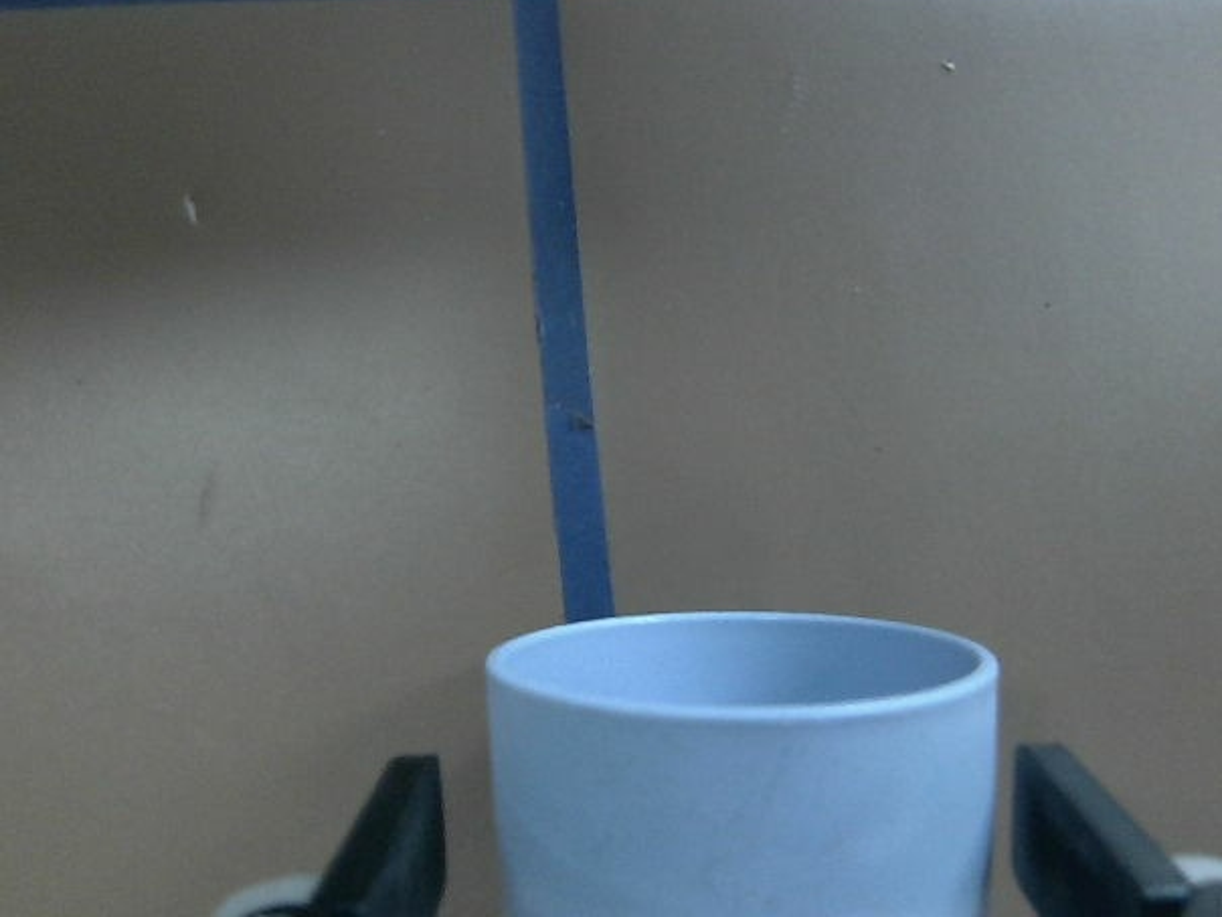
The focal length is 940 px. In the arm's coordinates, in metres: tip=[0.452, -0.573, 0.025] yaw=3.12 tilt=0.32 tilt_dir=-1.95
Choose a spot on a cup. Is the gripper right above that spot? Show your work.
Cup: at (743, 754)
Where the gripper would land: (721, 772)
Error right in the picture ≈ -0.001 m
Error up in the picture ≈ 0.006 m
Picture right, in the arm's axes = (cos(yaw), sin(yaw)) = (cos(3.12), sin(3.12)) = (-1.000, 0.022)
Picture up, in the arm's axes = (-sin(yaw), cos(yaw)) = (-0.022, -1.000)
Move = error right × picture right + error up × picture up = -0.001 × (-1.000, 0.022) + 0.006 × (-0.022, -1.000) = (0.001, -0.006) m
Target = tip + move = (0.452, -0.573) + (0.001, -0.006) = (0.453, -0.579) m
Length of the move = √(0.001² + (-0.006)²) = 0.006 m
Lined up (within 0.02 m)? 0.006 < 0.02, so yes
